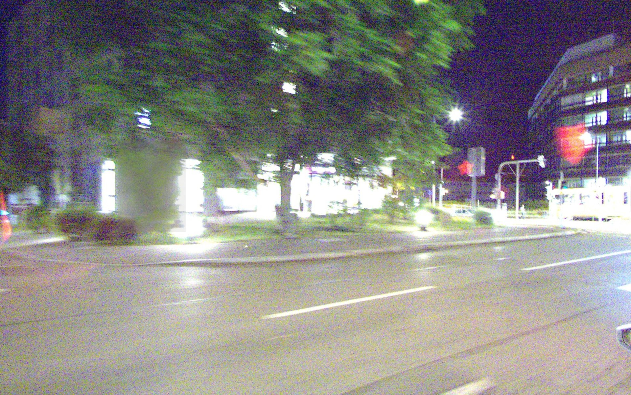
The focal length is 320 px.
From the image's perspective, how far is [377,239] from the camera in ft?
32.2

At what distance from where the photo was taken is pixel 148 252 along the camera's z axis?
26.3 feet

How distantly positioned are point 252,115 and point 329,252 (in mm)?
3865

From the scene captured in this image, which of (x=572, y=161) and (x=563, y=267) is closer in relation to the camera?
(x=563, y=267)

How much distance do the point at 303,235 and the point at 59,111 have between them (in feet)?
93.8

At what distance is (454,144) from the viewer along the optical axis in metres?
19.7

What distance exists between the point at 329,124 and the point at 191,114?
4711mm

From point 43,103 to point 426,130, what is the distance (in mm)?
35150

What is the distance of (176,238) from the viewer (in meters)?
10.1

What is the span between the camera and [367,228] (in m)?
12.4

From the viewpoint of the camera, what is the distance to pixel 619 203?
31.2 metres

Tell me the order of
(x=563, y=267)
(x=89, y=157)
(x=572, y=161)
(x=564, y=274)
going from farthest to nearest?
(x=572, y=161) > (x=89, y=157) > (x=563, y=267) > (x=564, y=274)

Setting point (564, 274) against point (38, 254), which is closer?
point (564, 274)

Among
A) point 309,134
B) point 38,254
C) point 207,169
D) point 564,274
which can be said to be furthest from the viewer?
point 309,134

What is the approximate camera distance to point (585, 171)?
60224 millimetres

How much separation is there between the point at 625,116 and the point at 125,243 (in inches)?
3287

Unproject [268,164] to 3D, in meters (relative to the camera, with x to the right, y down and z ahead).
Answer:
(-1.53, -1.05, 10.04)

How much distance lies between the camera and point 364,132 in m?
10.1

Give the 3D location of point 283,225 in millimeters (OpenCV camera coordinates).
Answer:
(-1219, 879, 11527)

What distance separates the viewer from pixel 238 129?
10546 mm

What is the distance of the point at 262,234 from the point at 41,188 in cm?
3166

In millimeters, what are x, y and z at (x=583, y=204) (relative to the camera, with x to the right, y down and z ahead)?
(27826, 496, 33932)

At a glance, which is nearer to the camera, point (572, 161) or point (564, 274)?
point (564, 274)
